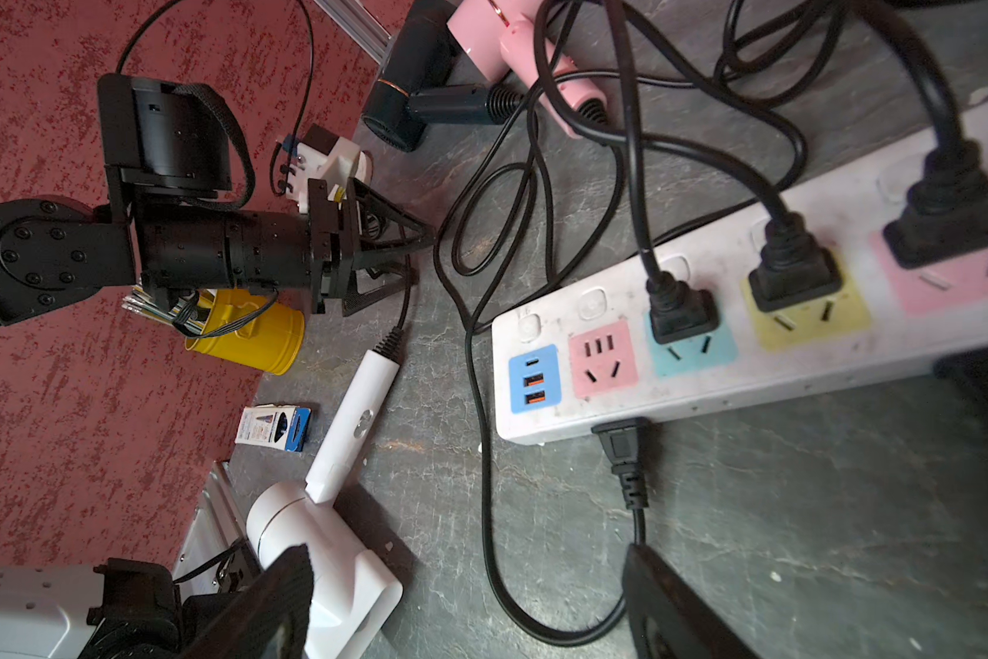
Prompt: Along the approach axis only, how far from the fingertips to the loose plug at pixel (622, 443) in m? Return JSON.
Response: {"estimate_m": 0.094}

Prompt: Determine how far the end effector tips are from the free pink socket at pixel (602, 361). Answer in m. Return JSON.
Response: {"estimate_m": 0.139}

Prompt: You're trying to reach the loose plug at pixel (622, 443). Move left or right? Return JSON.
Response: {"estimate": "right"}

